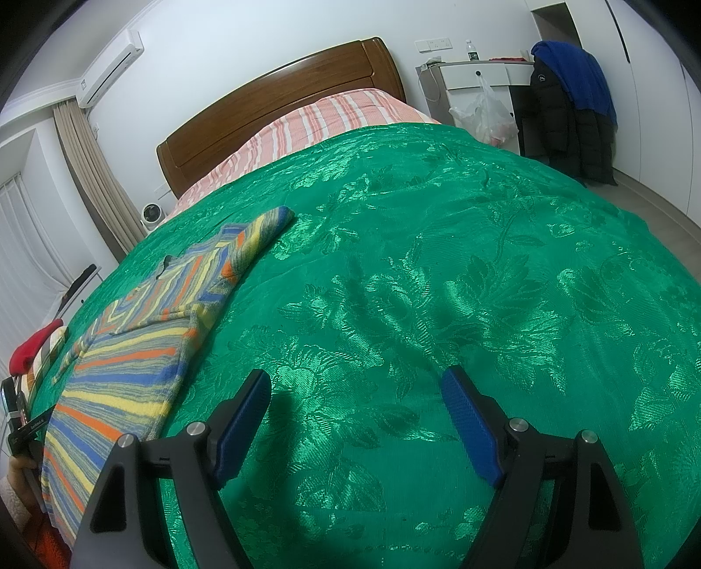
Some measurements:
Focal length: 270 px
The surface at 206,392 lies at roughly 5.5 in from the camera.
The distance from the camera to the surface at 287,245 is 9.7 in.
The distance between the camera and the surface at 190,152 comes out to 58.6 in.
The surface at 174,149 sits 57.6 in from the camera.
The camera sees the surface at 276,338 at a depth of 6.2 in.
